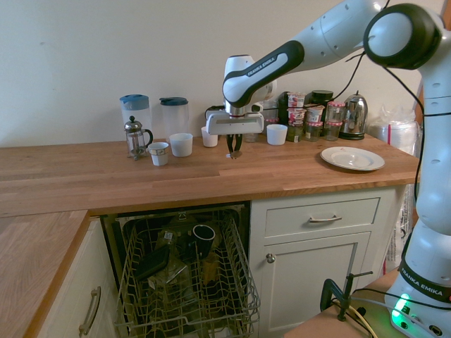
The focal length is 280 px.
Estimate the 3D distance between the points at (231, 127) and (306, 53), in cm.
37.7
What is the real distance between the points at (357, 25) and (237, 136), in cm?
51.2
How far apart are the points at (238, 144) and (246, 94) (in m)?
0.278
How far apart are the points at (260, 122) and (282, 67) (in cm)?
31.3
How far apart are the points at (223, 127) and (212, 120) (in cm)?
4.4
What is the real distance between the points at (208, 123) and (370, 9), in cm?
54.7
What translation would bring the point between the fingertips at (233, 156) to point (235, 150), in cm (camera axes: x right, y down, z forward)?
0.7, -2.2, -2.2
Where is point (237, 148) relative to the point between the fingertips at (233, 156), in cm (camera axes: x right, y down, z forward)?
1.2, -3.0, -2.5
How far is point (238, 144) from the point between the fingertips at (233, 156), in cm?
5.4
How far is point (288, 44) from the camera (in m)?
0.671
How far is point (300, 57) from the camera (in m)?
0.667
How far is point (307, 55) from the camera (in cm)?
66.6
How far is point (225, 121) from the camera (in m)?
0.963
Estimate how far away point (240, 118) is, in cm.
96.7
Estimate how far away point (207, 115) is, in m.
0.953
